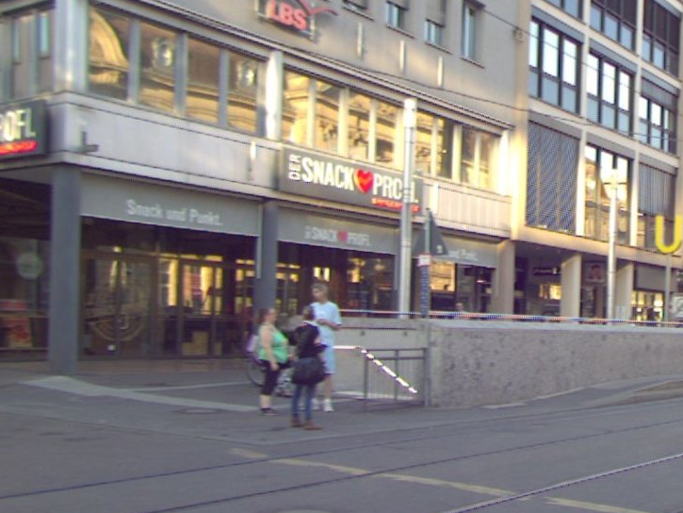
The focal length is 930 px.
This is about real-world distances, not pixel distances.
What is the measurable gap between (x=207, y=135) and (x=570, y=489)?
15.2 m

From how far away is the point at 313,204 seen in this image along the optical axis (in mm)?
24324

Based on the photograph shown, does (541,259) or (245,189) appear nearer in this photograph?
(245,189)

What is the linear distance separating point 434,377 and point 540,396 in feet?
7.53

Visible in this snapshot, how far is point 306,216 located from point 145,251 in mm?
4220

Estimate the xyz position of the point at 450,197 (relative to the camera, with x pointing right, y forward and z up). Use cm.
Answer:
(331, 2783, 169)

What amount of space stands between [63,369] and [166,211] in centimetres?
400

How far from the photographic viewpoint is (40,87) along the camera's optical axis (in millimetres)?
20278

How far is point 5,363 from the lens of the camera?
20.5 m

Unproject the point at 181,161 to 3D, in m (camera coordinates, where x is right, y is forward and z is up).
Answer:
(-3.25, 21.03, 1.90)

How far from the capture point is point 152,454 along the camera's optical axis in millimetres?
9827

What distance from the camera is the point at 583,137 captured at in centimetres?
3417

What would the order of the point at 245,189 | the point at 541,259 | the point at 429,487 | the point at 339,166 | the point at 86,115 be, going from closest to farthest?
the point at 429,487 < the point at 86,115 < the point at 245,189 < the point at 339,166 < the point at 541,259

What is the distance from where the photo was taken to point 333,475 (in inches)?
341

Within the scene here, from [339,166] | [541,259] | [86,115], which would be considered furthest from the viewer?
[541,259]

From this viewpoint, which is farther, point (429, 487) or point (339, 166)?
point (339, 166)

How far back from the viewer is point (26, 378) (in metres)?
18.0

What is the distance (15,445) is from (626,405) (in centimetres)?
983

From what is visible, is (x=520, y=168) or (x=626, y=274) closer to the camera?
(x=520, y=168)

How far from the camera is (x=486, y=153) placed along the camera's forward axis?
99.8 feet

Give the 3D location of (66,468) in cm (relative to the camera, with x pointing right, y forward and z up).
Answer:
(-247, 914, -189)

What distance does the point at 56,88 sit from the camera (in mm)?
19445

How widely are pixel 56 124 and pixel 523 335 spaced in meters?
9.57
